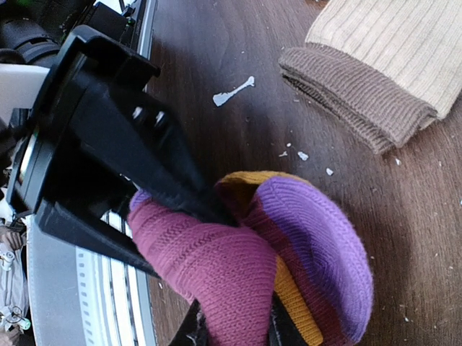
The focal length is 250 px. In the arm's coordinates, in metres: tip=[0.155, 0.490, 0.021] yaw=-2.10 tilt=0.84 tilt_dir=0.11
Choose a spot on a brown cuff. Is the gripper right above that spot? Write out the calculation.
Brown cuff: pixel (382, 114)
Going straight down, the gripper lands at: (256, 294)
Error right in the picture ≈ 0.063 m
Error up in the picture ≈ 0.067 m
Picture right, in the arm's axes = (cos(yaw), sin(yaw)) = (cos(-2.10), sin(-2.10)) = (-0.505, -0.863)
Picture up, in the arm's axes = (-sin(yaw), cos(yaw)) = (0.863, -0.505)
Move = error right · picture right + error up · picture up = 0.063 · (-0.505, -0.863) + 0.067 · (0.863, -0.505) = (0.026, -0.088) m
Target = tip + move = (0.155, 0.490) + (0.026, -0.088) = (0.181, 0.402) m
Distance to move = √(0.026² + (-0.088)²) = 0.092 m
Lined up (within 0.02 m)? 0.092 ≥ 0.02, so no
